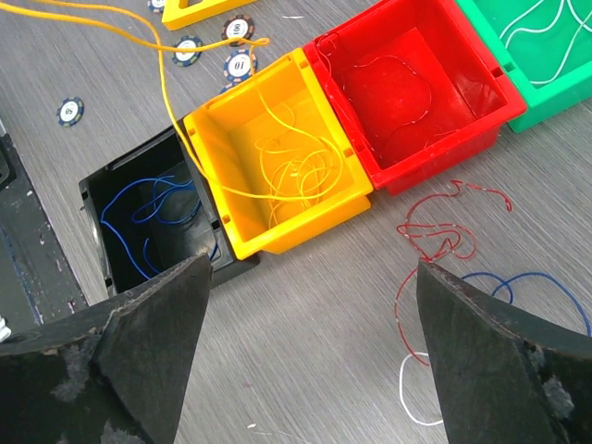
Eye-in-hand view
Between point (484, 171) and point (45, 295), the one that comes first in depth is point (484, 171).
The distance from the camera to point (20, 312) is 475 millimetres.
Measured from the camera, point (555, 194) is 323 millimetres away.
